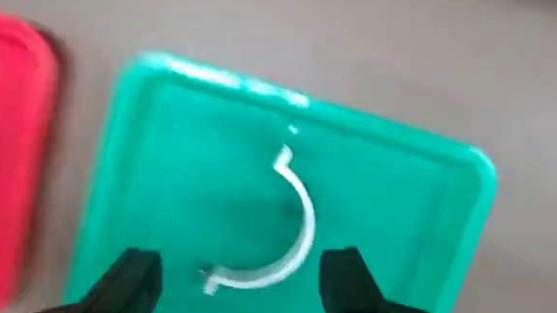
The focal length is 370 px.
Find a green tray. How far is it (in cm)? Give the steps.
Pixel: (418, 175)
Edges: (94, 181), (459, 291)
Size in pixels = sqrt((459 - 94)**2 + (291 - 181)**2) = 381 px
Physical size ~ 32.9 cm
Distance = focal length * physical size / size in pixels = 370 * 32.9 / 381 = 32.0 cm
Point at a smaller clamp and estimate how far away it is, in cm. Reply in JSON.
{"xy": [308, 223], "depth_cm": 32.9}
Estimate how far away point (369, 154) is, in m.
0.336
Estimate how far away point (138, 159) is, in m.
0.332
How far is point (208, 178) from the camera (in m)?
0.335
